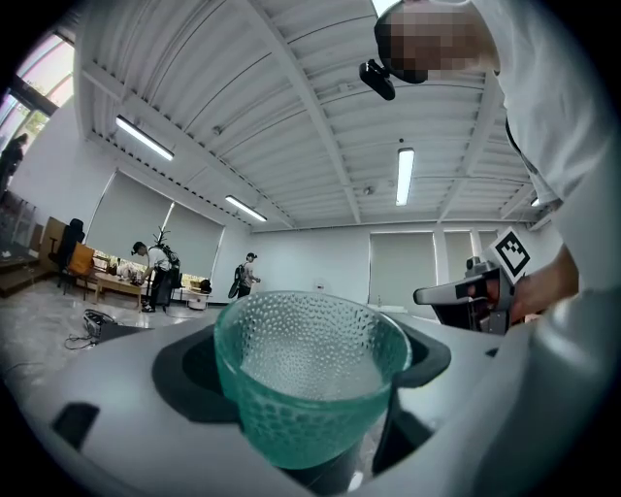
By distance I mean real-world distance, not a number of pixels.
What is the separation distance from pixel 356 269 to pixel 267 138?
3.245 metres

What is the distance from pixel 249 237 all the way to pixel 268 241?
89.9cm

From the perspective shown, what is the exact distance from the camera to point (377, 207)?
3070mm

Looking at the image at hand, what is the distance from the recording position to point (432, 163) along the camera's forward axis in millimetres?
1645

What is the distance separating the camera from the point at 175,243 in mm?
3035

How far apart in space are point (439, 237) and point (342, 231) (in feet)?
8.116

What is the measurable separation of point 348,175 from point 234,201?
2.299 metres

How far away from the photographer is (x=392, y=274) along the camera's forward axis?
125.79 inches

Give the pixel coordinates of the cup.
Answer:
(309, 374)

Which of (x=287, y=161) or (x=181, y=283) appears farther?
(x=181, y=283)

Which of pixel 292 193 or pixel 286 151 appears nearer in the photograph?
pixel 286 151

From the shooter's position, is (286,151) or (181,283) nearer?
(286,151)

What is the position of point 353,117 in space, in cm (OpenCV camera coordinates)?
(50.3, -149.4, 134.4)

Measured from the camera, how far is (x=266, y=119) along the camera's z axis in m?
1.465

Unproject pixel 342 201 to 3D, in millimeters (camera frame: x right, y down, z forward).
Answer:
(689, -978, 3080)

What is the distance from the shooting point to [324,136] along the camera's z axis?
145.6 centimetres

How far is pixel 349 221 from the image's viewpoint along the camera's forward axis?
144.01 inches

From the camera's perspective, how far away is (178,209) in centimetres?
305.8
